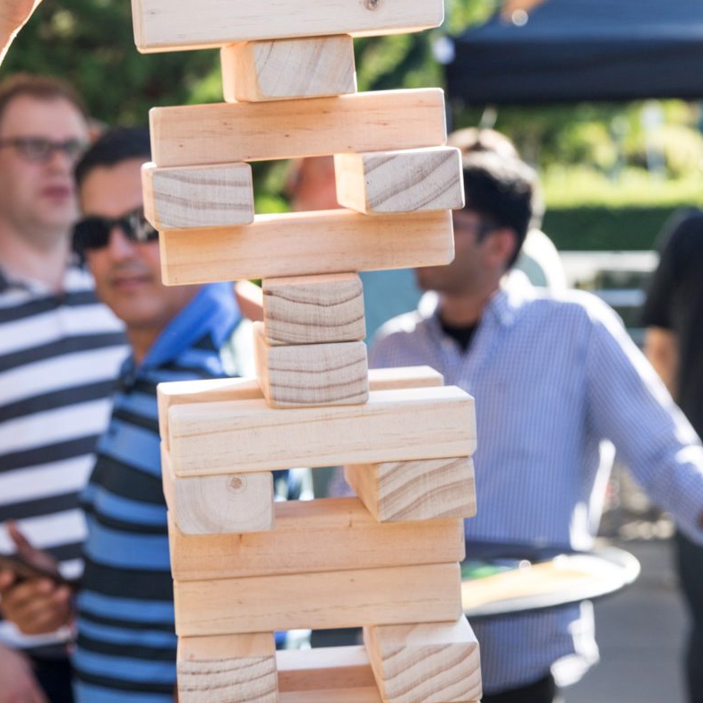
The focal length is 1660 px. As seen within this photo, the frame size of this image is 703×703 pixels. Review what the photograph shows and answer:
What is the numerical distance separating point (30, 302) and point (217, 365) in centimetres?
86

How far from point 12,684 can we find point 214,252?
1912 mm

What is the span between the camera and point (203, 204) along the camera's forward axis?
4.49 feet

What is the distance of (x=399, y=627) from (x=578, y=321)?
82.4 inches

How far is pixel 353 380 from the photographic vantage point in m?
1.38

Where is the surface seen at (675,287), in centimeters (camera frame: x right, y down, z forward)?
(110, -22, 565)

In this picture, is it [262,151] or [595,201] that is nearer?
[262,151]

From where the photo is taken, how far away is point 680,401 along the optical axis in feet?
18.3

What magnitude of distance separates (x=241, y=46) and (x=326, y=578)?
45 centimetres

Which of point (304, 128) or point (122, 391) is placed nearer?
point (304, 128)

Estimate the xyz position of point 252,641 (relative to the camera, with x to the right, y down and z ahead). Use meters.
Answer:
(-0.08, 0.24, 1.40)

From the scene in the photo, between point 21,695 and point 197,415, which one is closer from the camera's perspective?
point 197,415

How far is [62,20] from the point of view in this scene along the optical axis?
38.0 feet

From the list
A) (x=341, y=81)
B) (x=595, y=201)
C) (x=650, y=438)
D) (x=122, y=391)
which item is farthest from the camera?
(x=595, y=201)

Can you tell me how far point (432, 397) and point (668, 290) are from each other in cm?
441

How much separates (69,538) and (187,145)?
2.07 m

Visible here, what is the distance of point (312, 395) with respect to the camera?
1377 millimetres

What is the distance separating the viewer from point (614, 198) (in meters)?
19.3

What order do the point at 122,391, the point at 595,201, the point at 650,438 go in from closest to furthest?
the point at 122,391, the point at 650,438, the point at 595,201

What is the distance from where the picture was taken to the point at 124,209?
285 centimetres

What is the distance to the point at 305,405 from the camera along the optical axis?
1378 millimetres

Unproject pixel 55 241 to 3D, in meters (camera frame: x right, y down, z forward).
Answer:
(-0.63, -0.23, 3.51)

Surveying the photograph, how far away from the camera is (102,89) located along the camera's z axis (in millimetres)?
11453
